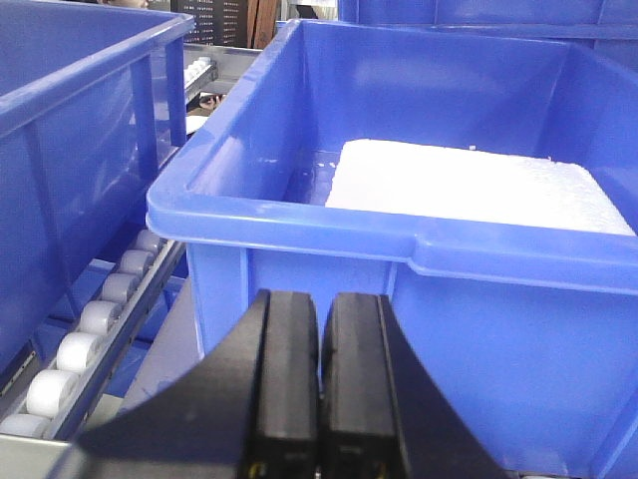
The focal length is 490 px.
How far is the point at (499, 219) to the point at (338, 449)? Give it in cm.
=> 34.7 cm
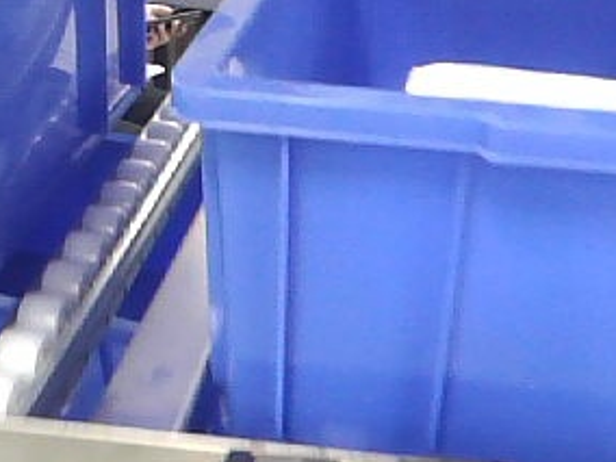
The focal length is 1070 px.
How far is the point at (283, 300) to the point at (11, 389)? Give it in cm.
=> 15.3 cm
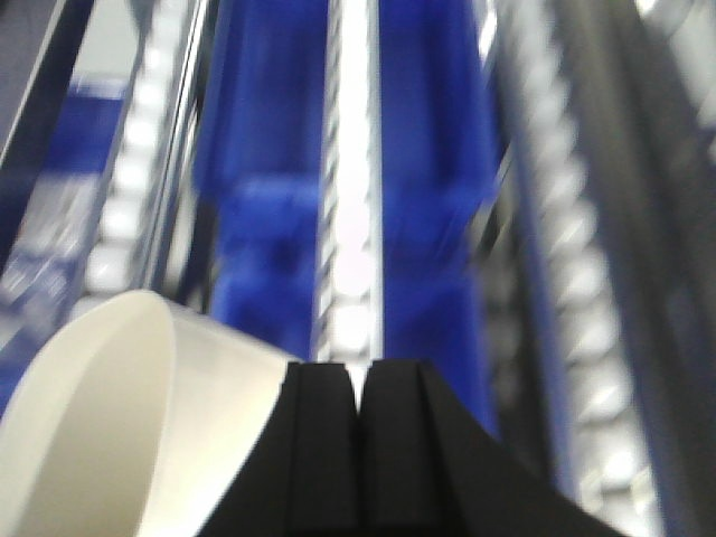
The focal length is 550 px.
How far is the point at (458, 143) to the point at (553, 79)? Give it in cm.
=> 34.5 cm
